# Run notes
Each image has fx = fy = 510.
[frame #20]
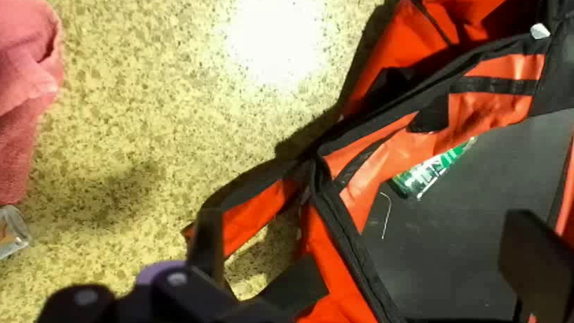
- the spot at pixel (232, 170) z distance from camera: 45.1 cm
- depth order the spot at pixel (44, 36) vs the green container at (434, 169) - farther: the green container at (434, 169)
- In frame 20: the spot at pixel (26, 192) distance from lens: 40.5 cm
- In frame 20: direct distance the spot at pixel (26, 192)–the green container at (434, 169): 34.9 cm
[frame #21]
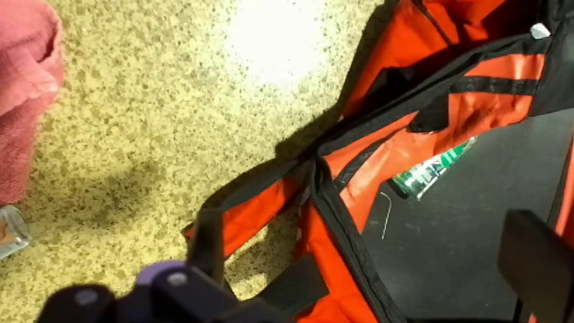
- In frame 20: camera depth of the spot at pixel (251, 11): 43.1 cm
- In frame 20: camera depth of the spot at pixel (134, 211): 43.3 cm
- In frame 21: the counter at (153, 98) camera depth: 42.1 cm
